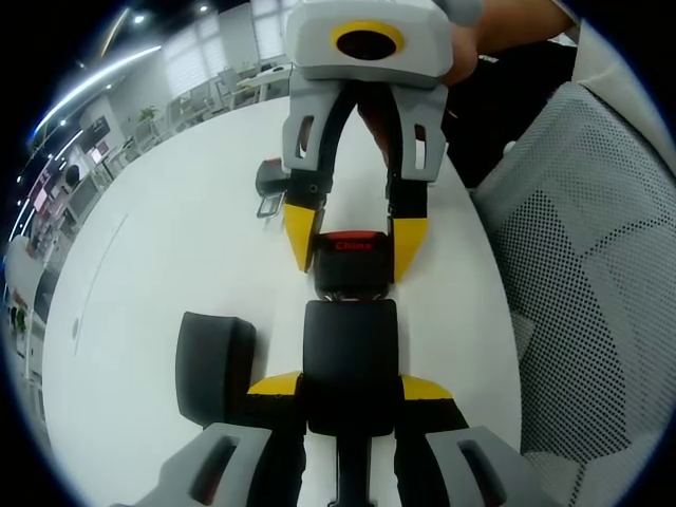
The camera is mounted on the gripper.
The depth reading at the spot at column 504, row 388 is 10.9 centimetres.
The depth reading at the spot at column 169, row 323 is 14.7 centimetres.
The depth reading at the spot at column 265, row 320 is 14.7 centimetres.
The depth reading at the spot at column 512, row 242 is 16.9 centimetres.
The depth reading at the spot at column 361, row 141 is 26.8 centimetres.
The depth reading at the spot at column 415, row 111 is 9.4 centimetres.
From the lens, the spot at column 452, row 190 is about 20.8 centimetres away.
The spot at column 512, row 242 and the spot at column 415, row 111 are 15.6 centimetres apart.
